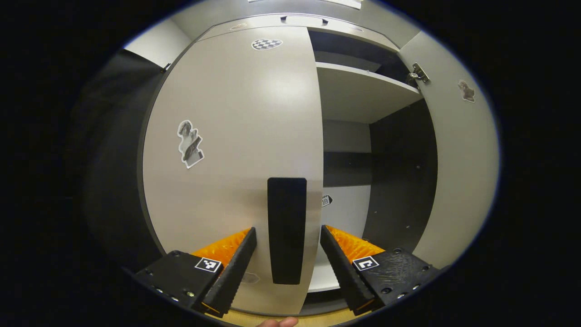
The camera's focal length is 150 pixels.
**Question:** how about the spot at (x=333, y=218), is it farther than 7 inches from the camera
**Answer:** yes

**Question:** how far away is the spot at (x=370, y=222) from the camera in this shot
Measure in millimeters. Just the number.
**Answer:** 391

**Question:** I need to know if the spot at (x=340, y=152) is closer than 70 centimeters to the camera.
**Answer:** yes

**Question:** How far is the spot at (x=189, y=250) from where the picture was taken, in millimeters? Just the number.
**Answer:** 130

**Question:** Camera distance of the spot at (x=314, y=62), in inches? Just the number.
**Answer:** 5.5

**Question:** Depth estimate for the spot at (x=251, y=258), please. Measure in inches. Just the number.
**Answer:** 5.3

